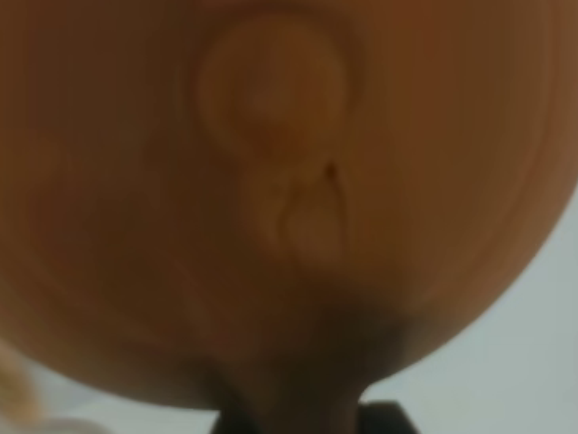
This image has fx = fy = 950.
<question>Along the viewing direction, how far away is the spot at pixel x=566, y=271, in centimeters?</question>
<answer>48cm.</answer>
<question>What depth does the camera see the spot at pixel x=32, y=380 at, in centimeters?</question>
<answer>28cm.</answer>
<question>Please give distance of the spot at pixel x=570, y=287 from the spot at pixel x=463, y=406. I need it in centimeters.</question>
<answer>9cm.</answer>
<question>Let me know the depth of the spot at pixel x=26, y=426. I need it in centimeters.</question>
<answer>27cm.</answer>
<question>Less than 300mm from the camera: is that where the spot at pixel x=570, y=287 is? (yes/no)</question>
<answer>No.</answer>
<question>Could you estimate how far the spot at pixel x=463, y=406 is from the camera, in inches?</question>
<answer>17in.</answer>
